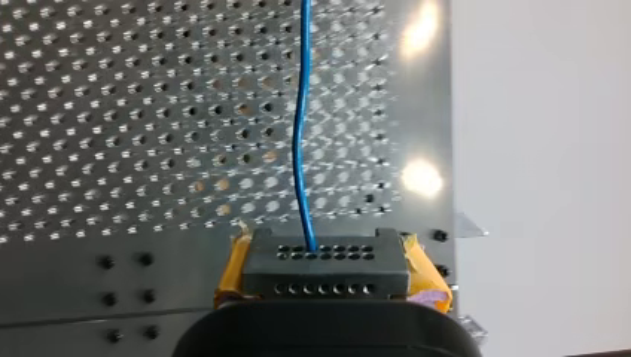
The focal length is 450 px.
1. Need the farther of the spot at pixel (543, 341) and the spot at pixel (165, 146) from the camera.
The spot at pixel (543, 341)
2. How far away does the spot at pixel (5, 313) sit from the point where this was shot?
35.6 centimetres
3. What's the camera depth reading for the spot at pixel (14, 26)?
34.0 centimetres
